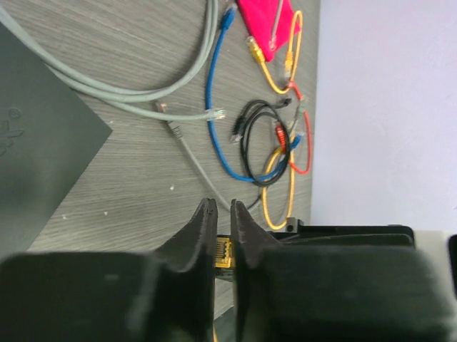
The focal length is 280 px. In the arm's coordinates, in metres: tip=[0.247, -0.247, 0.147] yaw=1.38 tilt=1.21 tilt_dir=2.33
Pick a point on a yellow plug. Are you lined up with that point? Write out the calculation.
Yellow plug: pixel (255, 51)
Going straight down, the gripper lands at: (83, 193)
Error right in the image ≈ 0.256 m
Error up in the image ≈ 0.197 m
Image right, in the arm's axes = (cos(yaw), sin(yaw)) = (cos(1.38), sin(1.38)) = (0.190, 0.982)
Image up, in the arm's axes = (-sin(yaw), cos(yaw)) = (-0.982, 0.190)
Move = error right × image right + error up × image up = 0.256 × (0.190, 0.982) + 0.197 × (-0.982, 0.190) = (-0.145, 0.289) m
New position = tip + move = (0.247, -0.247) + (-0.145, 0.289) = (0.102, 0.042) m
Distance to move = √((-0.145)² + 0.289²) = 0.323 m
Lined up (within 0.02 m)? 0.323 ≥ 0.02, so no
